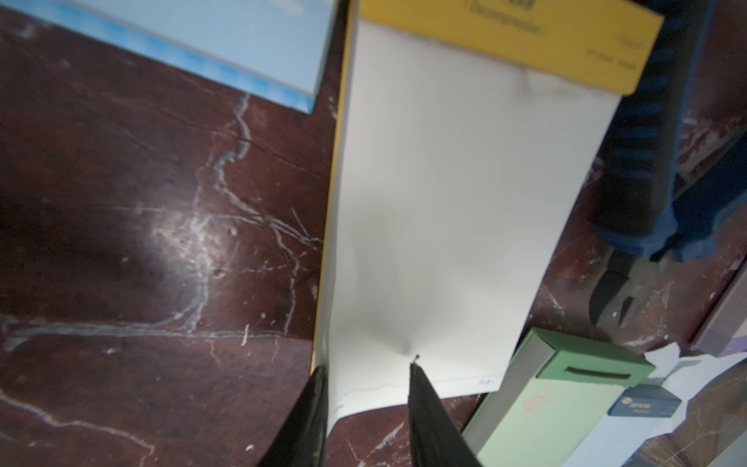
In a camera frame with z pointing forward, is the z-offset from the yellow header near (587, 41) to the pale green page near (556, 411) negative or positive? Answer in JSON.
Answer:
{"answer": "positive"}
If the robot must leave behind whichever item appears nearer the top of the photo, which of the yellow header near (587, 41) or the pale green page near (556, 411) does it take? Answer in JSON.
Answer:
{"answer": "the pale green page"}
Suppose someone insists the pale green page near (556, 411) is not farther from the camera than the yellow header near (587, 41). Are they right or wrong? Answer in JSON.
Answer:
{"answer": "wrong"}
If the camera turned away from the yellow header near (587, 41) by mistake, from which edge of the view would the yellow header near (587, 41) leave, left or right? Answer in JSON.
Answer:
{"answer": "right"}
Which border of the image, left or right, is farther from the pale green page near (556, 411)? Answer in JSON.
Answer:
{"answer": "left"}
If this photo were rotated 180 degrees, would the yellow header near (587, 41) end up right of centre? Answer in JSON.
Answer:
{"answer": "no"}
